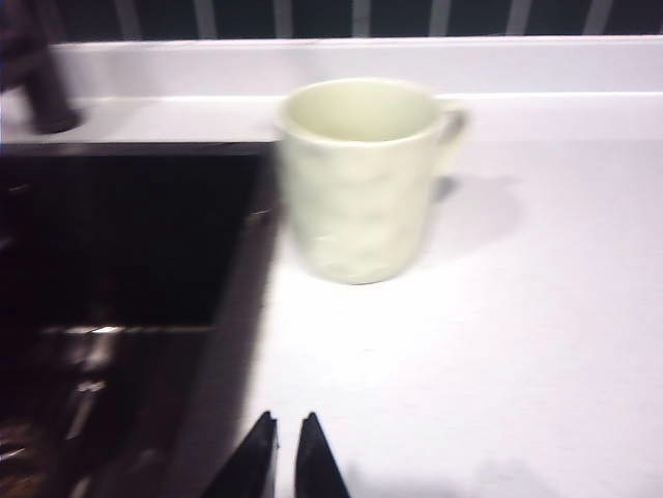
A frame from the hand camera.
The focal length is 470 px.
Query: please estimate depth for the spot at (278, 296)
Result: 11 in
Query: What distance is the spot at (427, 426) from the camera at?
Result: 8 in
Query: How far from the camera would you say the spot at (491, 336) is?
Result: 10 in
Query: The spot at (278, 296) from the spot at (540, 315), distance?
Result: 6 in
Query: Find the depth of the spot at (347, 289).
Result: 11 in
